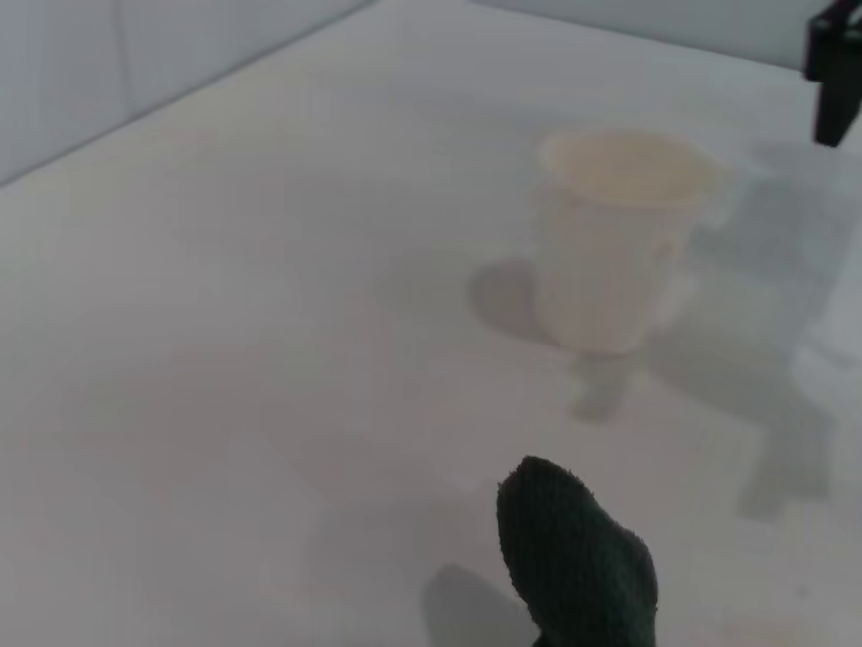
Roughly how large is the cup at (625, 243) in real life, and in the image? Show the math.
Physical size ≈ 9.4 cm
Edges: (620, 352), (632, 131)
Size in pixels = sqrt((632 - 620)^2 + (352 - 131)^2) = 221 px
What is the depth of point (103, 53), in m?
0.453
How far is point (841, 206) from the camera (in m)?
0.500
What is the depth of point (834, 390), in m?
0.356
